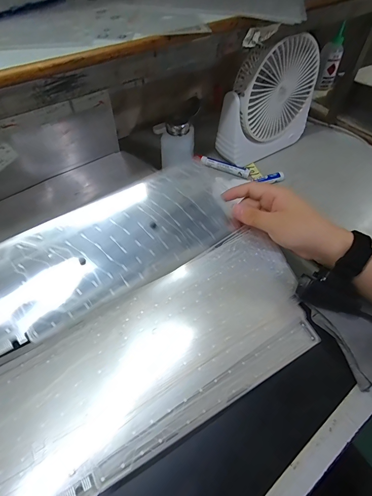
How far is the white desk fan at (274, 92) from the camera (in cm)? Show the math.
Endpoints: (282, 39), (252, 163)
Real size ≈ 22.8 cm
Apparent size = √((282 − 252)² + (163 − 39)²) = 128 px
Focal length ≈ 280 px
Distance from the camera = focal length × real size ÷ apparent size = 280 × 22.8 ÷ 128 = 49.9 cm
